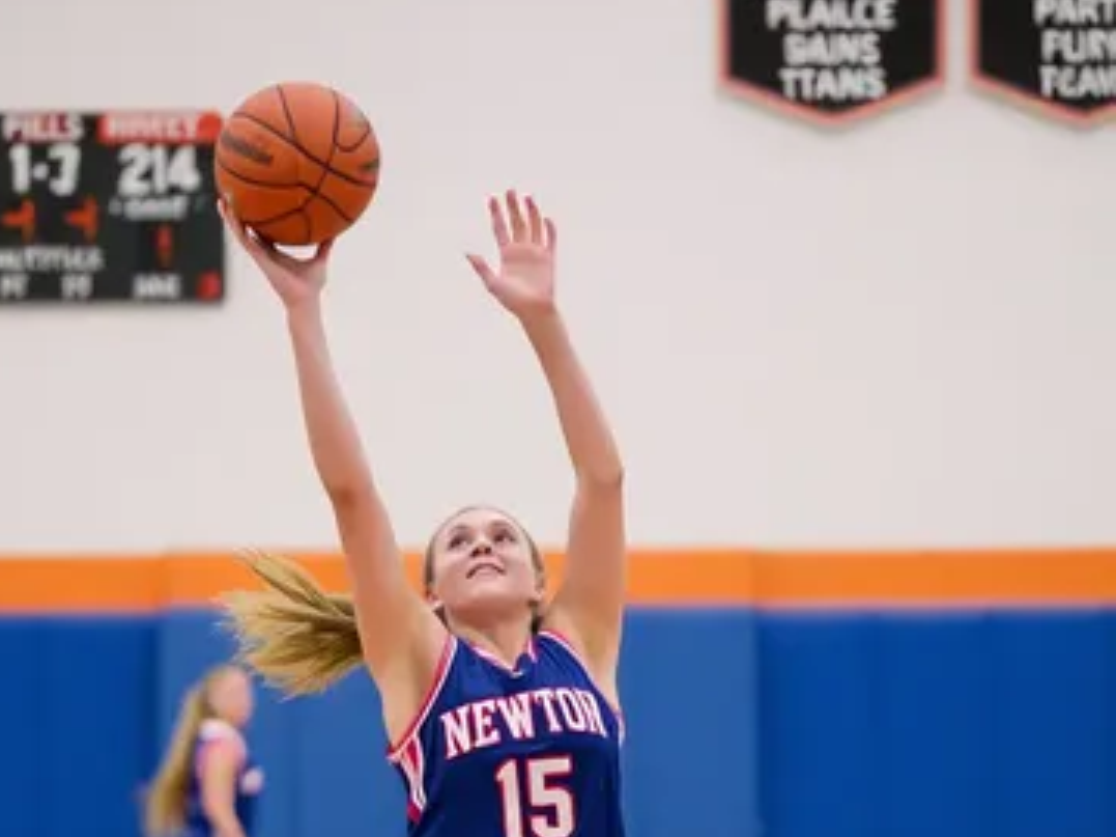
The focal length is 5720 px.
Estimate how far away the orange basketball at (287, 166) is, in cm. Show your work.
Endpoints: (295, 81), (295, 250)
Real size ≈ 29.7 cm
Apparent size = 250 − 81 = 169 px
Distance from the camera = focal length × real size / apparent size = 5720 × 29.7 / 169 = 1005.2 cm
